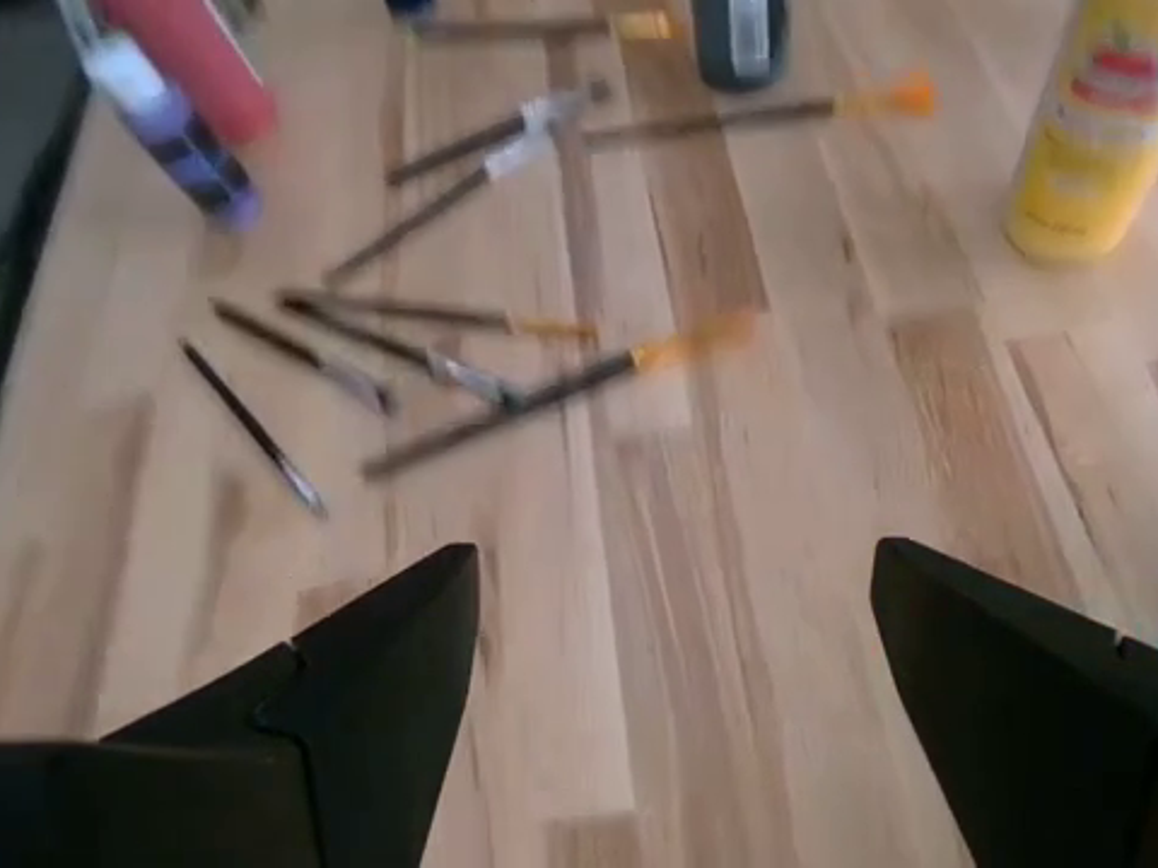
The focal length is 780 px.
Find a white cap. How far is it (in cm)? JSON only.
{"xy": [121, 71], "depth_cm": 36.3}
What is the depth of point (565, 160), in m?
0.418
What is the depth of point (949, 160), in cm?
37.1
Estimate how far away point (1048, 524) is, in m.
0.286
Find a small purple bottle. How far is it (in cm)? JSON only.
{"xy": [158, 116], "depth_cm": 38.1}
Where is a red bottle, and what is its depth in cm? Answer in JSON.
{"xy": [223, 85], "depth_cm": 45.0}
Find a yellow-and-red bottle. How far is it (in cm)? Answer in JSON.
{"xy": [1144, 47], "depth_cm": 24.1}
